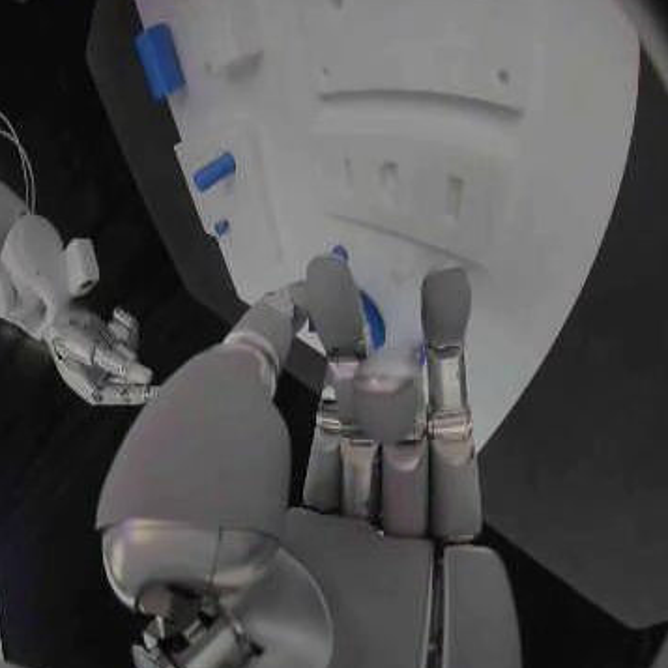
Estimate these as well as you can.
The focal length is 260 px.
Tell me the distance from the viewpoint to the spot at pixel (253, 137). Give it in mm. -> 173
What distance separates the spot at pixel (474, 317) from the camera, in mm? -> 152
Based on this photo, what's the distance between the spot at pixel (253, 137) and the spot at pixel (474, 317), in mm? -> 187
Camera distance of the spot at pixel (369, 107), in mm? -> 119
